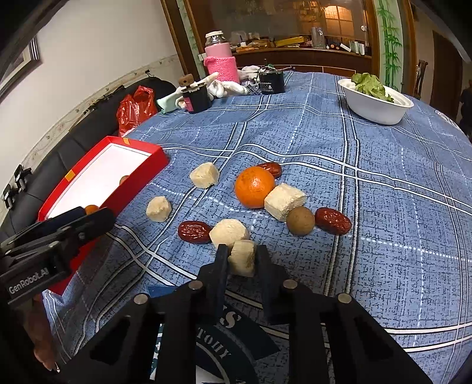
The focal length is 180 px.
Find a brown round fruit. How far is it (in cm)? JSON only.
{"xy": [300, 221], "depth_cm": 12.5}
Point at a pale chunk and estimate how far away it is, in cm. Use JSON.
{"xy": [243, 257], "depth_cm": 11.1}
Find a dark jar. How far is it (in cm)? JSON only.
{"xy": [196, 97], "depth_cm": 33.5}
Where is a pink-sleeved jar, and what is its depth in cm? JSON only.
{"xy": [220, 62], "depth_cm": 36.3}
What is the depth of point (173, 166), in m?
0.234
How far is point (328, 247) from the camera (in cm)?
12.3
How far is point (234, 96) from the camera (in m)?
0.364
